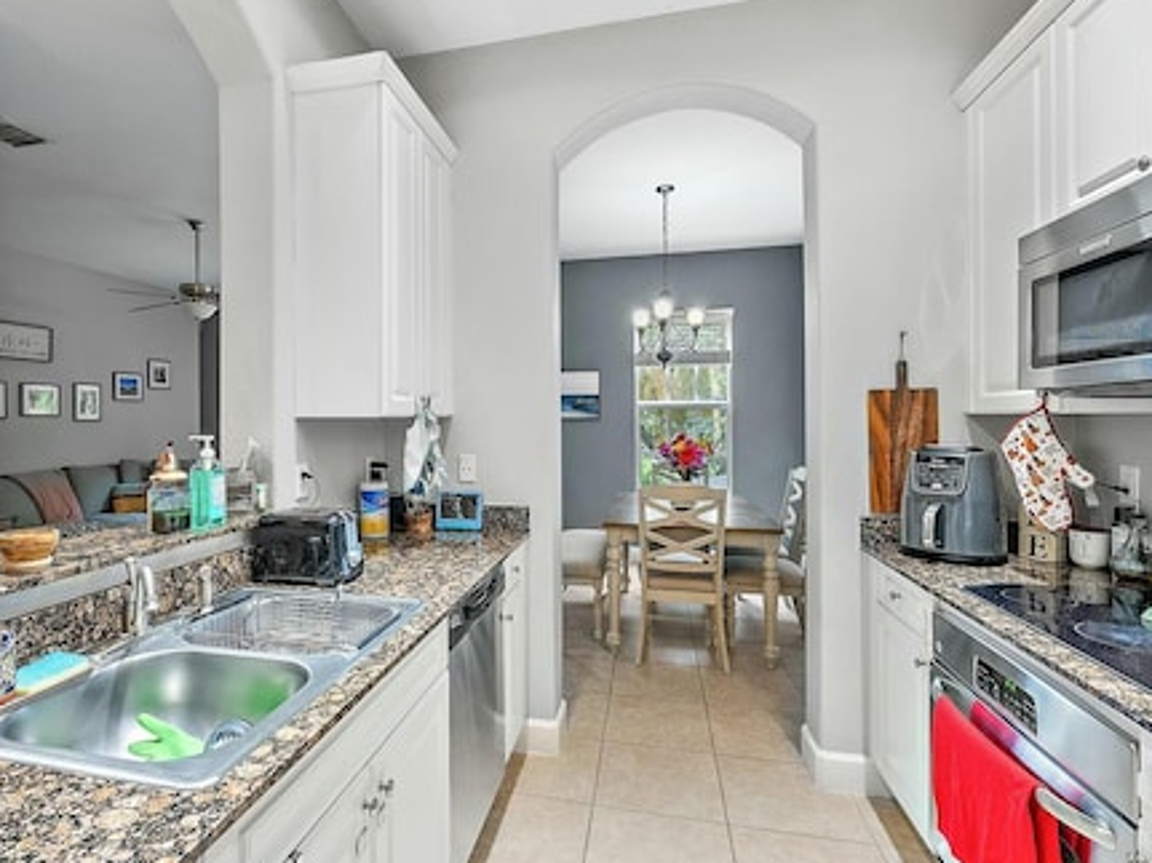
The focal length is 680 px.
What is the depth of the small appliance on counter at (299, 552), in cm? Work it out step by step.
Edges: (250, 547), (362, 547)
Actual size ≈ 30.2 cm
Size in pixels = 362 − 250 = 112 px
Distance from the camera = focal length × actual size ÷ size in pixels = 680 × 30.2 ÷ 112 = 183.4 cm
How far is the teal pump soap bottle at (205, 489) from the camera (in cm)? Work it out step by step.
Edges: (205, 436), (210, 530)
Actual size ≈ 24.6 cm
Size in pixels = √((210 − 205)² + (530 − 436)²) = 94 px
Distance from the camera = focal length × actual size ÷ size in pixels = 680 × 24.6 ÷ 94 = 178.0 cm
